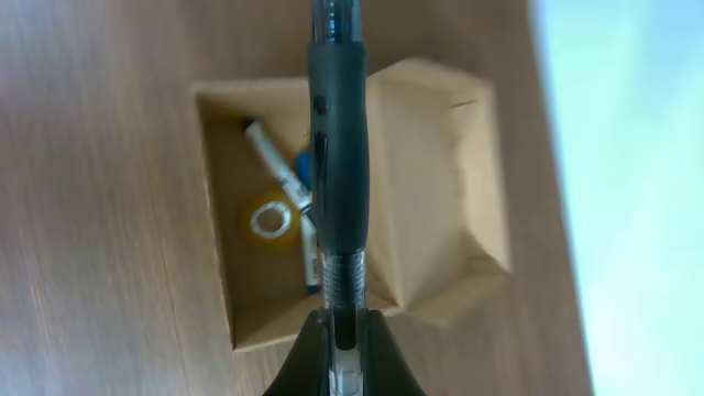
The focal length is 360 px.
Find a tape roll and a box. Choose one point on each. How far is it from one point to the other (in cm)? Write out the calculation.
Tape roll: at (270, 220), depth ~ 35.6 cm
Box: at (438, 243), depth ~ 33.6 cm
Gap across the image ~ 16.4 cm
Depth gap = 35.6 - 33.6 = 2.0 cm
Distance = sqrt(gap across the image**2 + depth gap**2) = sqrt(16.4**2 + 2.0**2) = 16.5 cm
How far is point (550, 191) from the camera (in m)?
0.467
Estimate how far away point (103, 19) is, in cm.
31.3
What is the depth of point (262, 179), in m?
0.354
